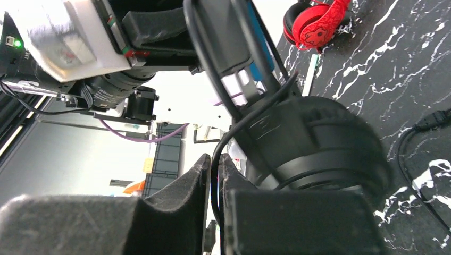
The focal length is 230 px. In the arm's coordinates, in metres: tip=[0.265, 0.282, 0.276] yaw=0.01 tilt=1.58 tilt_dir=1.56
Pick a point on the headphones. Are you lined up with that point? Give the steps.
Headphones: at (312, 22)
Spot straight below the gripper: right of the picture
Error right in the picture ≈ -0.016 m
Error up in the picture ≈ 0.343 m
Picture right, in the arm's axes = (cos(yaw), sin(yaw)) = (cos(0.01), sin(0.01)) = (1.000, 0.010)
Picture up, in the arm's axes = (-sin(yaw), cos(yaw)) = (-0.010, 1.000)
Move = error right × picture right + error up × picture up = -0.016 × (1.000, 0.010) + 0.343 × (-0.010, 1.000) = (-0.019, 0.343) m
Goal = tip + move = (0.265, 0.282) + (-0.019, 0.343) = (0.246, 0.625) m
Distance to move = √((-0.019)² + 0.343²) = 0.344 m
Lined up (within 0.02 m)? 0.344 ≥ 0.02, so no
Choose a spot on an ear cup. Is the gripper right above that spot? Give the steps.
Ear cup: at (290, 18)
Spot straight below the gripper: right of the picture
Error right in the picture ≈ -0.041 m
Error up in the picture ≈ 0.405 m
Picture right, in the arm's axes = (cos(yaw), sin(yaw)) = (cos(0.01), sin(0.01)) = (1.000, 0.010)
Picture up, in the arm's axes = (-sin(yaw), cos(yaw)) = (-0.010, 1.000)
Move = error right × picture right + error up × picture up = -0.041 × (1.000, 0.010) + 0.405 × (-0.010, 1.000) = (-0.045, 0.405) m
Goal = tip + move = (0.265, 0.282) + (-0.045, 0.405) = (0.220, 0.687) m
Distance to move = √((-0.045)² + 0.405²) = 0.407 m
Lined up (within 0.02 m)? 0.407 ≥ 0.02, so no
